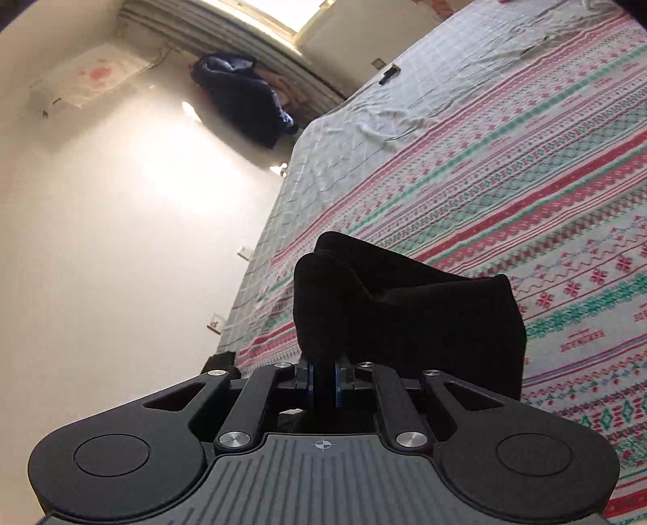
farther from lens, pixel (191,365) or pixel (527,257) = Pixel (191,365)
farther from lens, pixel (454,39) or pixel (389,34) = Pixel (389,34)
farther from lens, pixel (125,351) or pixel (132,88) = Pixel (132,88)
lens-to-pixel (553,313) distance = 20.4 centimeters
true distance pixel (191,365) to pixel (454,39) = 180.5 centimeters
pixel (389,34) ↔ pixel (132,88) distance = 202.4 centimeters
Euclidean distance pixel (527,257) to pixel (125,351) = 153.9 centimeters
